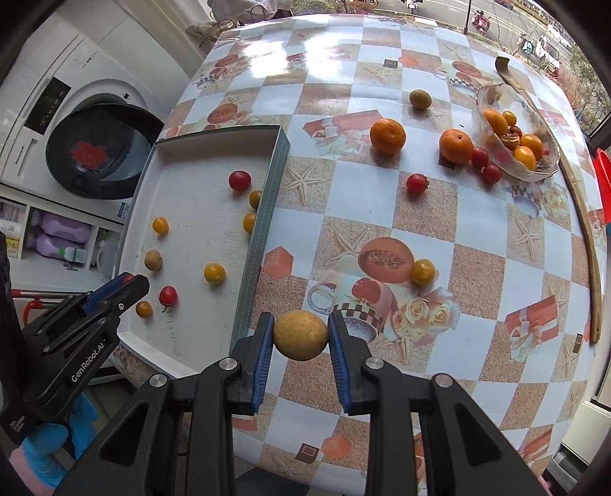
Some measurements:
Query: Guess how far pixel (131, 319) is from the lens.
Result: Around 27.9 cm.
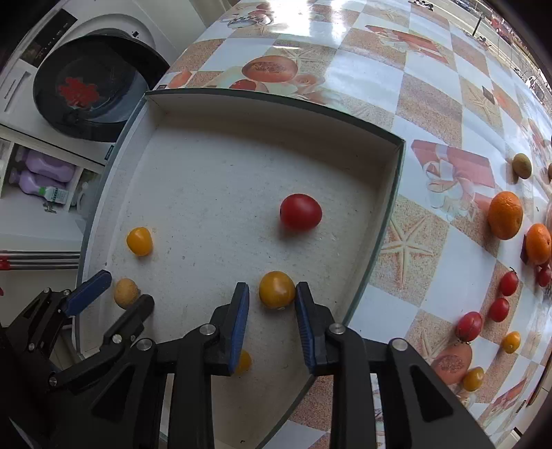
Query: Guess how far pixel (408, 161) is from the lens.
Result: Around 12.3 cm.
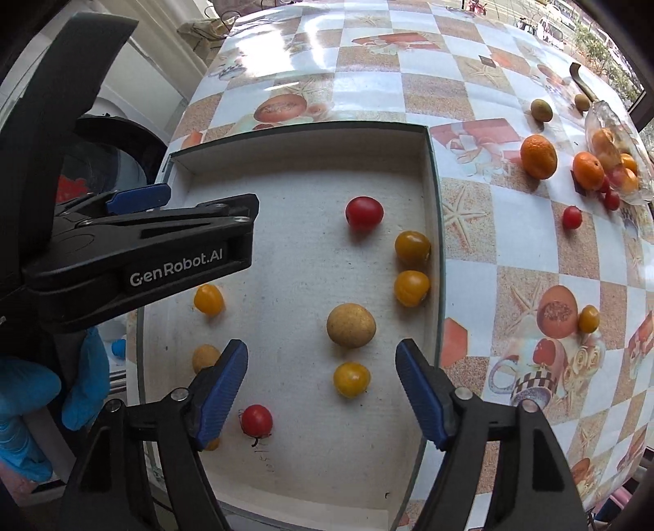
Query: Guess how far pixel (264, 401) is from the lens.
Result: Around 16.4 cm.
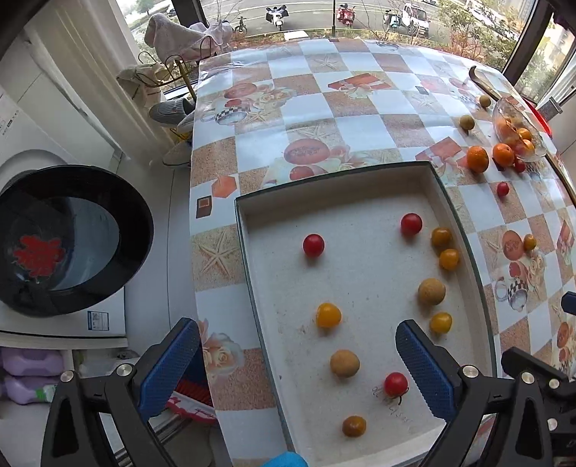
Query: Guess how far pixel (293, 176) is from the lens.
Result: Around 26.3 cm.
